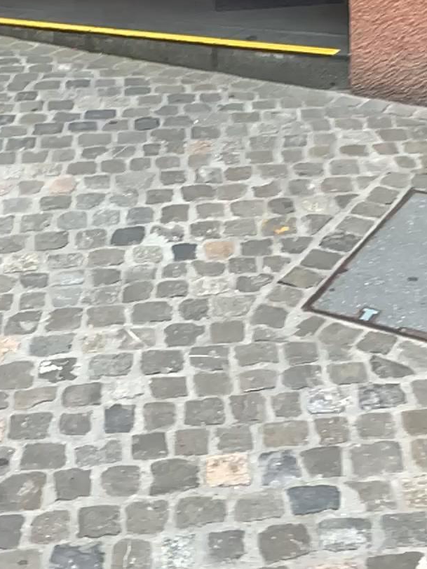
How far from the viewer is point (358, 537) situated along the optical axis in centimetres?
211

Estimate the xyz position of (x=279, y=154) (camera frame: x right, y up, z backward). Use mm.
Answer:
(211, 415, -3556)

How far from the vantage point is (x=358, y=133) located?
3.64 meters

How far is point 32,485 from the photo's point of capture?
2.30 meters

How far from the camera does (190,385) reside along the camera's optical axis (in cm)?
255

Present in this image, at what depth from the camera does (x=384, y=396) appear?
2.47 m

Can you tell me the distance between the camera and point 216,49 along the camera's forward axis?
4308mm

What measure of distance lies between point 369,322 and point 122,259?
0.73m

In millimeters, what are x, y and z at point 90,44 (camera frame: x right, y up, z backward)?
(-503, 978, -4523)

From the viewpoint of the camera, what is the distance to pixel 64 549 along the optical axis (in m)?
2.14

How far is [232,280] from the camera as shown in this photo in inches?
115

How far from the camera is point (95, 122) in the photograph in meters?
3.88

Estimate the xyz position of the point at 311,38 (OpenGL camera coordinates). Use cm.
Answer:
(38, 95, -425)
